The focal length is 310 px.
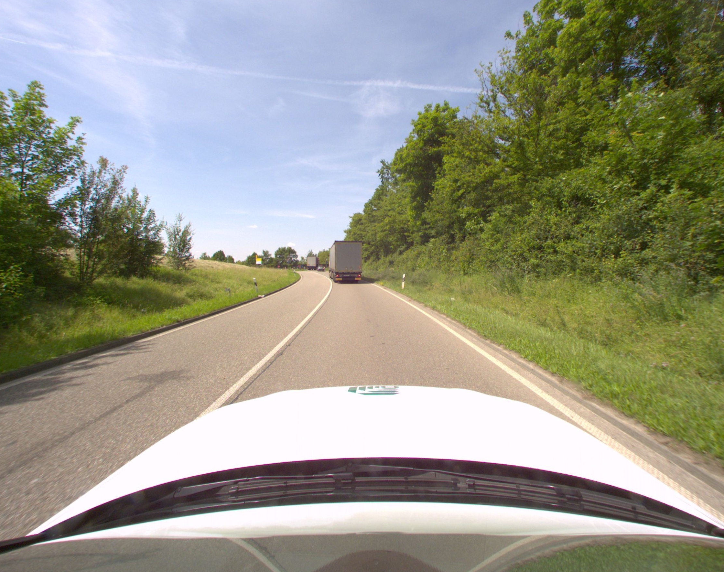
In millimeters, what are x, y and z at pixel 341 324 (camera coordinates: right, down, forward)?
(-532, 995, 8516)

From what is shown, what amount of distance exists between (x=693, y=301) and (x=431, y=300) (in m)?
7.27

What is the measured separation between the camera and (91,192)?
12.5 meters

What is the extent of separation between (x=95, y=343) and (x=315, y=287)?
17455 mm

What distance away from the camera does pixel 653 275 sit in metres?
6.33

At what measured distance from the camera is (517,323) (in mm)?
6931

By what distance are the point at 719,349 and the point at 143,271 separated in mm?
20534

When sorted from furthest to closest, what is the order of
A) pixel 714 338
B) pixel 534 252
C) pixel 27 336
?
pixel 534 252 → pixel 27 336 → pixel 714 338

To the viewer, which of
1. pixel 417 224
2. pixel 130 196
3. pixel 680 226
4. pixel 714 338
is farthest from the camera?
pixel 417 224

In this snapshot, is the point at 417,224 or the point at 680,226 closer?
the point at 680,226

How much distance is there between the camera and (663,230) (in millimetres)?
6479

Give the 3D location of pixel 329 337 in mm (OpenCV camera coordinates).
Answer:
(-707, 1094, 6963)

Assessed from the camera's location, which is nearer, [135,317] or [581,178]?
[581,178]

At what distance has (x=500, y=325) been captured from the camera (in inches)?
272

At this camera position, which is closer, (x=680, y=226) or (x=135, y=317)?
(x=680, y=226)

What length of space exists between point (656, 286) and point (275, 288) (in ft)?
66.4

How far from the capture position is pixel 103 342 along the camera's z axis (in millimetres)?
6793

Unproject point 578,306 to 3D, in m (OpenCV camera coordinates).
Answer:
(4.47, 0.41, 6.37)

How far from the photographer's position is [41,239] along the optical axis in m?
12.0

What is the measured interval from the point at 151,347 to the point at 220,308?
18.9 ft

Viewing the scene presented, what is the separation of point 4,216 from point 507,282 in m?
15.9

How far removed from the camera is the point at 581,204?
9.70m

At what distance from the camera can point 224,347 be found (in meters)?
6.44
